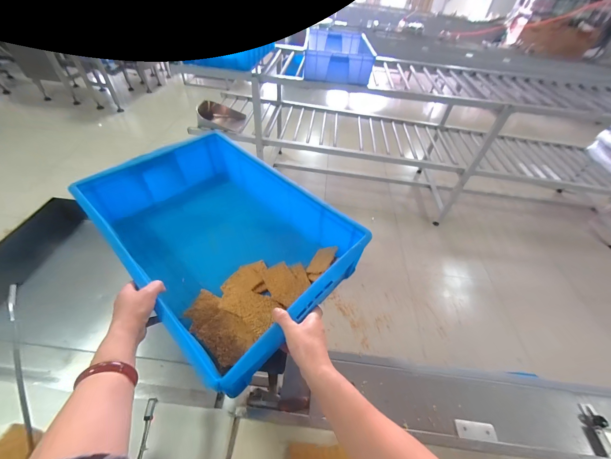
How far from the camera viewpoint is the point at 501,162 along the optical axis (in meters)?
1.836

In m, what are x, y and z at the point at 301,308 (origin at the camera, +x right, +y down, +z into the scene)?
(-0.008, 0.142, 0.463)

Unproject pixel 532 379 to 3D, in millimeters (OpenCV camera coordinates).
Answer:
(579, 383, 654)

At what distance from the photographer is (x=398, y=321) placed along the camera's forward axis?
4.887 feet

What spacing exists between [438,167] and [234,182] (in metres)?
1.459

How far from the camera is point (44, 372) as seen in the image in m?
0.557

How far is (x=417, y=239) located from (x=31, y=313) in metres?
2.010

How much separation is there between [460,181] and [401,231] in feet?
1.714

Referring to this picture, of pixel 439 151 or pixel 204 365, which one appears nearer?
pixel 204 365

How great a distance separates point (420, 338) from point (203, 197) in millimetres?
1345

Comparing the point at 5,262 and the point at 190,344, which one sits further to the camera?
the point at 5,262

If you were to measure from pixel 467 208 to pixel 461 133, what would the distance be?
0.599m

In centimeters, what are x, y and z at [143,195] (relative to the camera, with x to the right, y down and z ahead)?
(-47.6, -10.0, 75.1)

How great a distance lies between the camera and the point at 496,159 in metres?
1.796

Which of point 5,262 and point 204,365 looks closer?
point 204,365

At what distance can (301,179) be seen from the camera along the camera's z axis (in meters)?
2.266

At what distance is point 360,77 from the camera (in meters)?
1.416

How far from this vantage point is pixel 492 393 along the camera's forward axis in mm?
604

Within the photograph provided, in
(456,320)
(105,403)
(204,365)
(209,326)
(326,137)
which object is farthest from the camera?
(326,137)

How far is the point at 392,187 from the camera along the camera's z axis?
2.478 m

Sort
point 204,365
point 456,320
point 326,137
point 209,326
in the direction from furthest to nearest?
point 326,137 → point 456,320 → point 209,326 → point 204,365

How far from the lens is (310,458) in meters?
0.495

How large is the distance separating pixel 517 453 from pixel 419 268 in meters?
1.307
